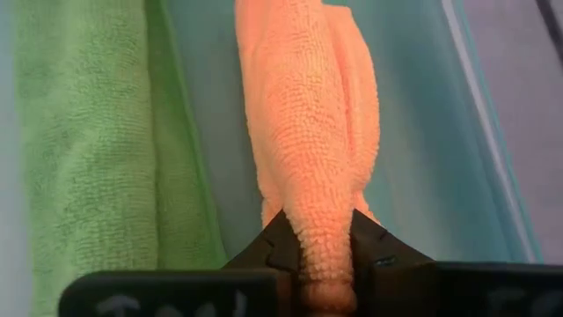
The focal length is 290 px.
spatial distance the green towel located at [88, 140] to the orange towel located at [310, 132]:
8.2 cm.
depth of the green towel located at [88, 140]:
10.4 cm.
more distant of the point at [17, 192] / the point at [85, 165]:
The point at [17, 192].
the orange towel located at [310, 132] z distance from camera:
8.8 cm.
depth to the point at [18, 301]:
12.9 cm.
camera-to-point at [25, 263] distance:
13.2 cm.
